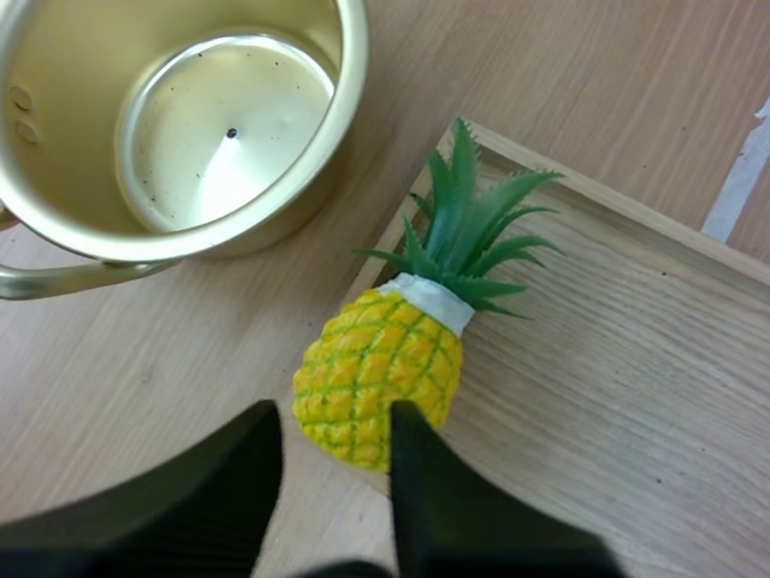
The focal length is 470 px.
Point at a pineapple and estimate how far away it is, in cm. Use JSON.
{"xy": [391, 348], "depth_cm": 15.8}
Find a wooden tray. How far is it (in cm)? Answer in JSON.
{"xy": [616, 410], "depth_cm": 19.9}
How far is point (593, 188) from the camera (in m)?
0.201
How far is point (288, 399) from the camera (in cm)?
22.5
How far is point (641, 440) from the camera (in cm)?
19.6
